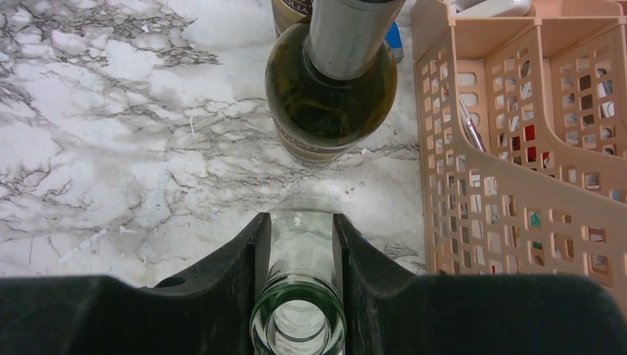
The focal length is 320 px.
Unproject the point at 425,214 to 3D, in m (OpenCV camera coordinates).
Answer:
(0.124, 0.040, 0.359)

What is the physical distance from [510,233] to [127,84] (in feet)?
1.29

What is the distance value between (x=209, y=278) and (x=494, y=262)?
237 mm

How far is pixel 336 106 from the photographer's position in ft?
0.51

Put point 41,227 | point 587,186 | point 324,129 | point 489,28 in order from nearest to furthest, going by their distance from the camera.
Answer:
point 324,129
point 587,186
point 489,28
point 41,227

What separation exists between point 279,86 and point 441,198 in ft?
0.73

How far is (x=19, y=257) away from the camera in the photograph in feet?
1.11

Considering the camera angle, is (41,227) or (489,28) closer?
(489,28)

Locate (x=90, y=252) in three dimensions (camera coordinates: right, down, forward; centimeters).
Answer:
(-24.2, 7.9, 34.3)

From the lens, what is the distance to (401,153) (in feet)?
1.20

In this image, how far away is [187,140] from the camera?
1.157ft

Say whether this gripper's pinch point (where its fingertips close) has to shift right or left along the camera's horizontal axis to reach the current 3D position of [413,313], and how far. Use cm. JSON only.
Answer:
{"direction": "right", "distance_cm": 1.6}

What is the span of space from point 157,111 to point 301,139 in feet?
0.80

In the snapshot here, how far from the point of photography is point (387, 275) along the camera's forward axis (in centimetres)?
7.7

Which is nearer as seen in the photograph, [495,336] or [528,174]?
[495,336]

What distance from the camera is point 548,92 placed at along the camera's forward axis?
37.0cm

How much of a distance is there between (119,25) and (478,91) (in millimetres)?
413

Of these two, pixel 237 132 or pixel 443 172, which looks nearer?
pixel 443 172

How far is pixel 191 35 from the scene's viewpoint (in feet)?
1.17

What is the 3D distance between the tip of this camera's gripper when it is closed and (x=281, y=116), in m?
0.06

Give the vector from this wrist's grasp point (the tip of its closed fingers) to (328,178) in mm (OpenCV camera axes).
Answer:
(20, -20, 210)

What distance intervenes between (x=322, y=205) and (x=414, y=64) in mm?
192

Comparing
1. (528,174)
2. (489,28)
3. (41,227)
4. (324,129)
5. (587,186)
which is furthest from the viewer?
(41,227)

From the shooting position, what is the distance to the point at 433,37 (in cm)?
31.6

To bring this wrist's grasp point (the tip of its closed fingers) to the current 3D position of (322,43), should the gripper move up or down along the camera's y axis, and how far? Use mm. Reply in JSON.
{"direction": "up", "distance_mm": 68}

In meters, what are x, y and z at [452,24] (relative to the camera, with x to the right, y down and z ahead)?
(0.121, -0.137, 0.281)

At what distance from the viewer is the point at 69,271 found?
34.1cm
